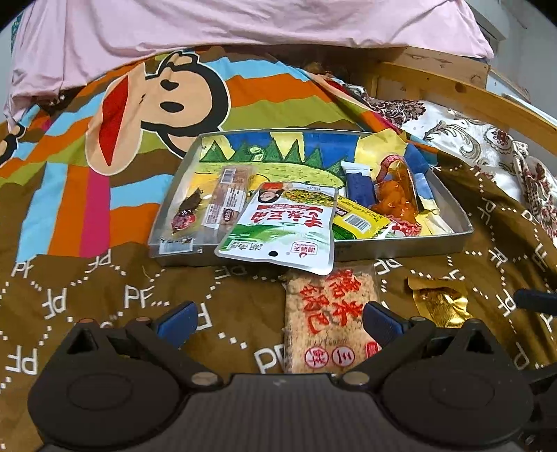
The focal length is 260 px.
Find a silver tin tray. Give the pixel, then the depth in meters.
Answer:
(400, 249), 0.242 meters

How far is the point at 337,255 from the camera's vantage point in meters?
0.243

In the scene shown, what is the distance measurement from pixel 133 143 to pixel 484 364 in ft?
1.580

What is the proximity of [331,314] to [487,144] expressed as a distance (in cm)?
44.7

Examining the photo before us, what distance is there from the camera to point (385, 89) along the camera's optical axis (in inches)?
25.31

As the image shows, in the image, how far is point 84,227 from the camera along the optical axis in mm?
248

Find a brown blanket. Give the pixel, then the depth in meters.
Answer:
[104,299], 0.181 meters

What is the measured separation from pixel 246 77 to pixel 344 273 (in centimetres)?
48.2

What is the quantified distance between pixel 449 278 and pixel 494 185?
16.7 centimetres

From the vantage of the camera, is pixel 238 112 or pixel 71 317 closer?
pixel 71 317

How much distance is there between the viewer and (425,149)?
34.9 cm

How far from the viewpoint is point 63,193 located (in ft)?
0.864

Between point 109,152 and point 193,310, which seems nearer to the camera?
point 193,310

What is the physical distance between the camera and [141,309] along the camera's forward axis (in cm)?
19.2

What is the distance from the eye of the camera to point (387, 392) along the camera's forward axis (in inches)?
2.01

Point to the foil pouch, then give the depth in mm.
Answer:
[439,303], 196 mm

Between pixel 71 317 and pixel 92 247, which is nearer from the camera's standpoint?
pixel 71 317

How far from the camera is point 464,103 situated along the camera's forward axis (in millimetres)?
406

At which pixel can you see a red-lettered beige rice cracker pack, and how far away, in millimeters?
(329, 320), 182 millimeters

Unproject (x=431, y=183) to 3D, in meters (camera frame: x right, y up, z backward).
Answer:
(0.216, 0.083, -0.319)

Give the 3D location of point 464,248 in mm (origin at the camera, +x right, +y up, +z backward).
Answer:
(223, -8, -255)
